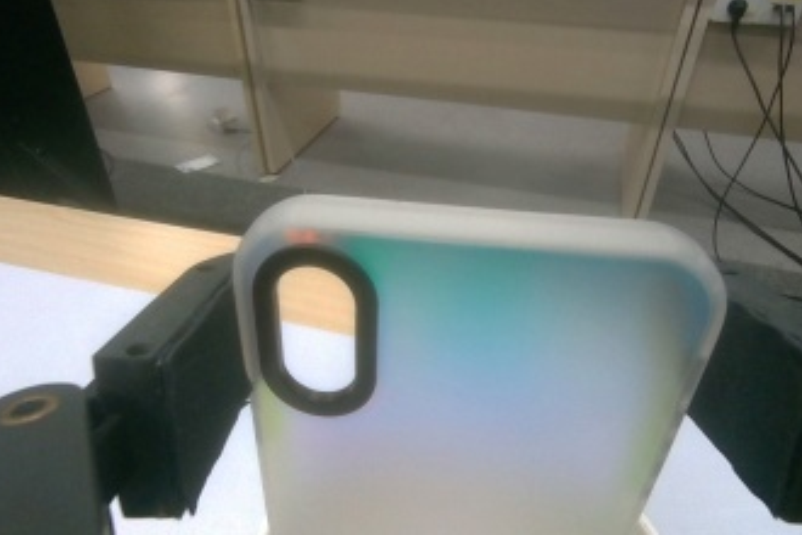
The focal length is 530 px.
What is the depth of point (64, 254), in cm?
40.4
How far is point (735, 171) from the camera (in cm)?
180.0
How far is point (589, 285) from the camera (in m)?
0.07
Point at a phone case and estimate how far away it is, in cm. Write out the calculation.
Pixel: (538, 319)
Edge pixels: (246, 365), (703, 365)
Apparent span = 703 - 246 = 457 px
True span ~ 6.8 cm
Depth = focal length * true span / apparent span = 530 * 6.8 / 457 = 7.9 cm
